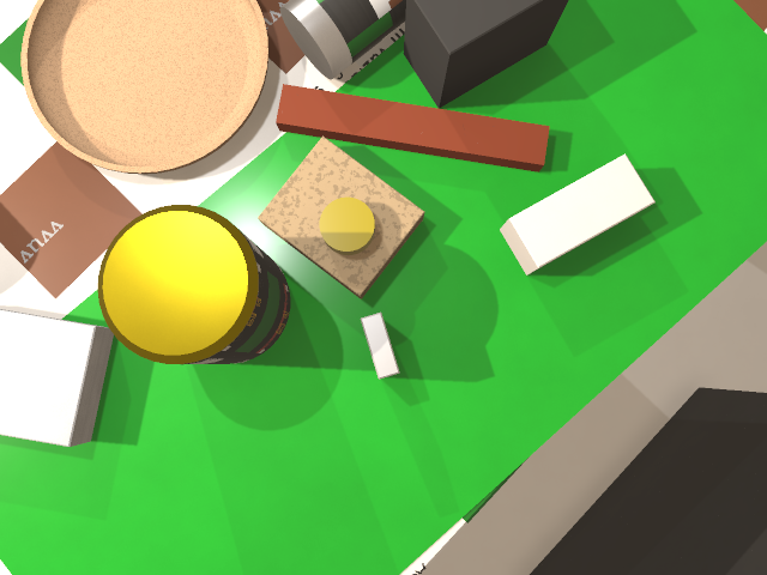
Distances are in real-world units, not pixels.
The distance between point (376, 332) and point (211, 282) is 9.7 cm.
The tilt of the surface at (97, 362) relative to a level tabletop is 90°.
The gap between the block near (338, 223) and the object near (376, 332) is 1.5 cm.
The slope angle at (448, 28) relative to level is 0°.
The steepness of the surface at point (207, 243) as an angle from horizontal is 0°.
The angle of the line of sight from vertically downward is 6°.
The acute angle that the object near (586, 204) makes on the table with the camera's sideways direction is 29°.
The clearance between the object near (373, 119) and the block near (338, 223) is 0.6 cm.
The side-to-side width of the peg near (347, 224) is 3.2 cm.
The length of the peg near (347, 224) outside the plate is 1.4 cm.
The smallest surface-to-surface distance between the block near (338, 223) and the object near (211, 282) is 1.3 cm.
